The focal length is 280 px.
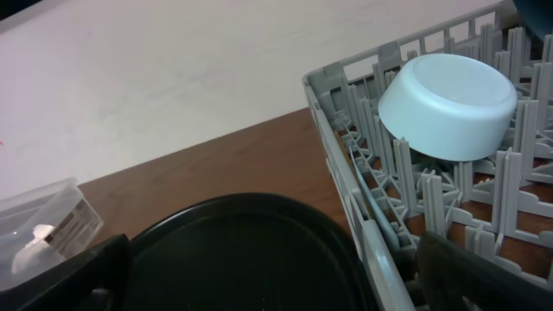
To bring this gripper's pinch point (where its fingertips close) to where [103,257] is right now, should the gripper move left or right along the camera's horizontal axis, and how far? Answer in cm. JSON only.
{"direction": "left", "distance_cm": 4.8}

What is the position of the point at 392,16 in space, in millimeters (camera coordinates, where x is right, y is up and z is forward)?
(223, 257, 522)

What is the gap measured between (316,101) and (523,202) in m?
0.23

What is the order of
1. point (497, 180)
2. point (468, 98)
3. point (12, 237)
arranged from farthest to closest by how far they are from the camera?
point (12, 237) > point (468, 98) > point (497, 180)

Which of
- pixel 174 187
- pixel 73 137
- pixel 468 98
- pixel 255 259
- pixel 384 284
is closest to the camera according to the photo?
pixel 384 284

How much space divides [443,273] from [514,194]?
18.3 cm

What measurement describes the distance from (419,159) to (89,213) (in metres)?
0.51

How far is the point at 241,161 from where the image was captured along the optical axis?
1.700 feet

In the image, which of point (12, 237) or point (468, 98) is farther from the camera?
point (12, 237)

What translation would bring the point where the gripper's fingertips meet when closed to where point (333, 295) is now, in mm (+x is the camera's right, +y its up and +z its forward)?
(53, -90, 151)

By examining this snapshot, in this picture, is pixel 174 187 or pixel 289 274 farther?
pixel 174 187

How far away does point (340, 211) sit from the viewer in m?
0.33

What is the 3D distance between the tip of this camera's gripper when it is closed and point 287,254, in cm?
21.9

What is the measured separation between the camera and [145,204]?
51.1cm

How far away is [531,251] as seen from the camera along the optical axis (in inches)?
8.53

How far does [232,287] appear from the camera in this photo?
291 millimetres

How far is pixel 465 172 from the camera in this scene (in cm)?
26.1

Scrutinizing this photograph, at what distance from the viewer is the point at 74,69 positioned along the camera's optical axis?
1.879 feet

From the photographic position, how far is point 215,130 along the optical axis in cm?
64.2

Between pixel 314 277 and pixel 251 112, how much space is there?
418 millimetres

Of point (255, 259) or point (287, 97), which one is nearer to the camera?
point (255, 259)

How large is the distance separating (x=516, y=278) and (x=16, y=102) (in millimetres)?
841

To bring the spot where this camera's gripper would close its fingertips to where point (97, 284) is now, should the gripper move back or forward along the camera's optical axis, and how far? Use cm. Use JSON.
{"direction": "back", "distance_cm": 1.8}

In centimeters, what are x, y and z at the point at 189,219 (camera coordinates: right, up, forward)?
(-12.4, -9.7, 41.2)

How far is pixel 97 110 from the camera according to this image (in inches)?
24.32

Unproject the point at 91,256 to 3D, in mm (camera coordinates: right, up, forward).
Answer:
(-50, -28, 75)

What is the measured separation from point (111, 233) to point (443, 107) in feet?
1.66
